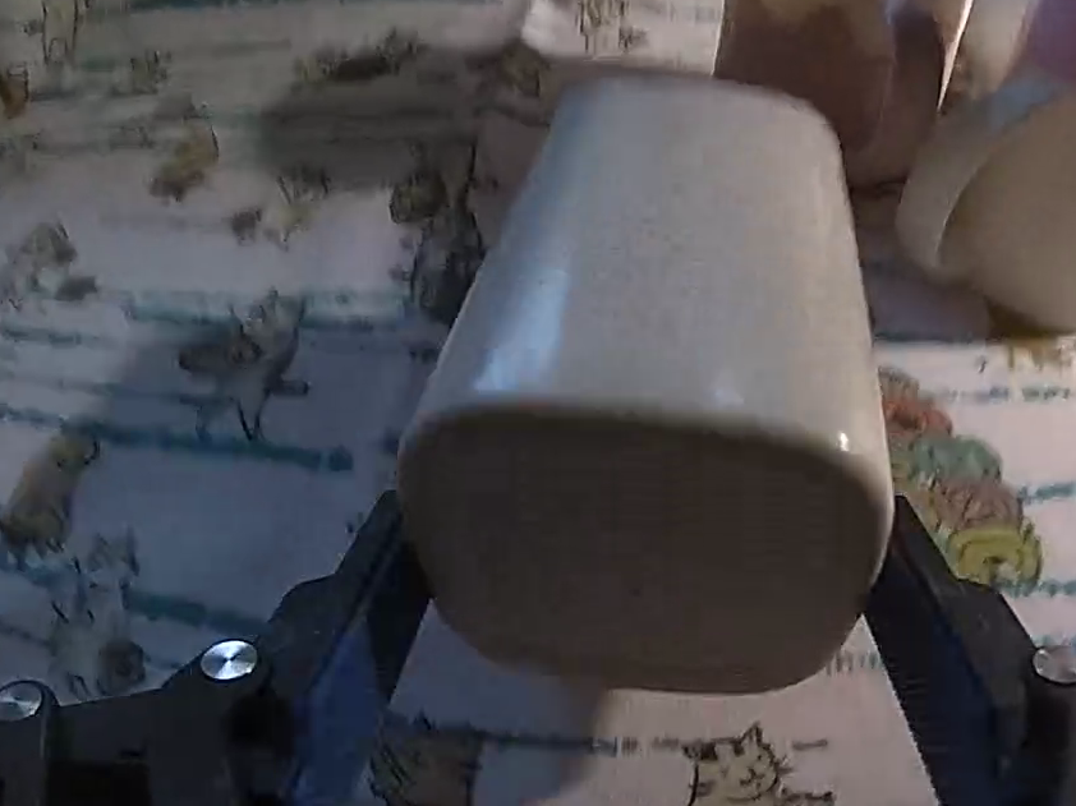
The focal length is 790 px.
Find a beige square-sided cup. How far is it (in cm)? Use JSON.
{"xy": [656, 371], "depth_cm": 8.0}
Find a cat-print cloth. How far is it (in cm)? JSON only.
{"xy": [132, 345], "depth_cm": 19.0}
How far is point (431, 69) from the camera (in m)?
0.307
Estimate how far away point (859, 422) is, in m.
0.081
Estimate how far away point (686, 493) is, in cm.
8.0
